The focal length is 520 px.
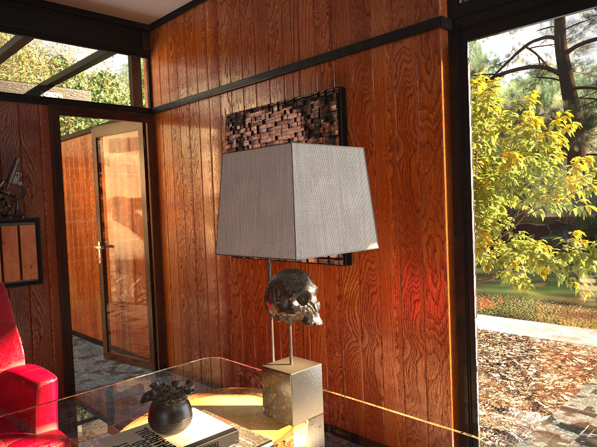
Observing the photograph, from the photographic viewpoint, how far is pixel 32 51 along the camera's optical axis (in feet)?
10.7

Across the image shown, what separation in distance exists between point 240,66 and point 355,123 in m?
0.98

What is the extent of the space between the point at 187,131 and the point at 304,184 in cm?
249

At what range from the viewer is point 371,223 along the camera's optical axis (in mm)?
1394

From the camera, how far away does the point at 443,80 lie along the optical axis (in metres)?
2.17

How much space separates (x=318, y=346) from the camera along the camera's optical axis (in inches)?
109

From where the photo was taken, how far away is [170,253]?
12.4ft

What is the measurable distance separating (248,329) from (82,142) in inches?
107

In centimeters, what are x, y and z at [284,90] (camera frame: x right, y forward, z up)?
(-8, 283, 73)

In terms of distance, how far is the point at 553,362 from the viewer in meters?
1.98

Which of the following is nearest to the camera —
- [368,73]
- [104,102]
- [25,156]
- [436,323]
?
[436,323]

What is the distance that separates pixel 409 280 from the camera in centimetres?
232

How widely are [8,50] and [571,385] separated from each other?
349 centimetres

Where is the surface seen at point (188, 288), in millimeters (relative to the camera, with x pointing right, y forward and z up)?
(-772, 3632, -461)

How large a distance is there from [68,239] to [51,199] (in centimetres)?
198

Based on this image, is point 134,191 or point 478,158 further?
point 134,191

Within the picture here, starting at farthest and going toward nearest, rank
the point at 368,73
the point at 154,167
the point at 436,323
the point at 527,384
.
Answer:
the point at 154,167, the point at 368,73, the point at 436,323, the point at 527,384

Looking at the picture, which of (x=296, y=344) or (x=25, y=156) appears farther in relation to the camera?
(x=25, y=156)

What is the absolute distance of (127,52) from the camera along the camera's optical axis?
3.70m

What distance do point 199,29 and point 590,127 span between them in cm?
246

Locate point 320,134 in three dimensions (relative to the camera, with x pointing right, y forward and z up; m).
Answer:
(0.11, 2.58, 0.45)

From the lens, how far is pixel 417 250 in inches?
90.1

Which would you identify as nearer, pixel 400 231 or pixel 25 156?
pixel 400 231
